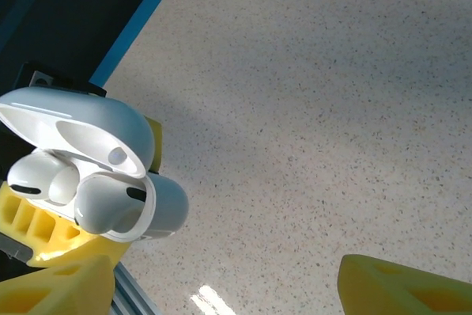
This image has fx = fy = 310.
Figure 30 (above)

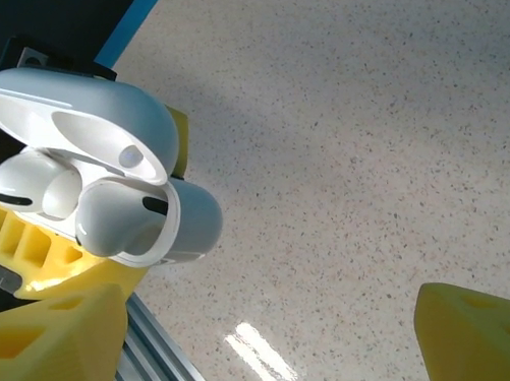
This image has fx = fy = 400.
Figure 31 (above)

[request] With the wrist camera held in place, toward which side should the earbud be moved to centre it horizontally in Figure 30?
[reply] Right
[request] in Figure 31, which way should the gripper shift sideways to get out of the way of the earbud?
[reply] Right
